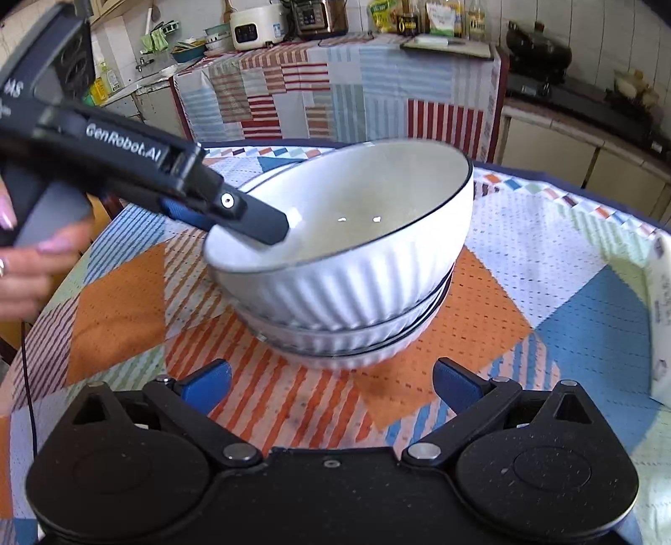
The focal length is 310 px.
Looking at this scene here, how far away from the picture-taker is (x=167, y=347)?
0.729 ft

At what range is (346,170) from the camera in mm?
193

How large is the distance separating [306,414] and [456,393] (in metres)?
0.102

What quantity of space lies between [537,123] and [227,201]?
102.2 cm

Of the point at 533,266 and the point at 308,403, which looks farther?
the point at 533,266

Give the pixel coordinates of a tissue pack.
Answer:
[660,318]

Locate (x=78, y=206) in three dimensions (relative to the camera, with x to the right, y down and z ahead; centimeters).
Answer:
(-12.0, -4.1, 10.8)

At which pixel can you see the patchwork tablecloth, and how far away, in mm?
(482, 318), 200 mm

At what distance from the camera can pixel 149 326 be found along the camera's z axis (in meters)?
0.237

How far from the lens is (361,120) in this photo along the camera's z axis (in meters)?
0.986

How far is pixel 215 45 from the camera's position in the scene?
1.103 meters

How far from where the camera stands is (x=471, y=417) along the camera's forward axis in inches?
2.71

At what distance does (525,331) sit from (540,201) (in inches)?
6.38

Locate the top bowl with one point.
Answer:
[347,251]

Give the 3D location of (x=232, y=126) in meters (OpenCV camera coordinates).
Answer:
(-0.436, -0.729, 1.200)

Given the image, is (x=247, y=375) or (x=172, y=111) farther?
(x=172, y=111)

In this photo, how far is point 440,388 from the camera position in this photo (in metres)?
0.123

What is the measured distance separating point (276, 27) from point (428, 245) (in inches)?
55.72

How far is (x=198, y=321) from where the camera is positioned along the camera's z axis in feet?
0.765

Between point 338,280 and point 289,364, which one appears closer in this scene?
point 338,280
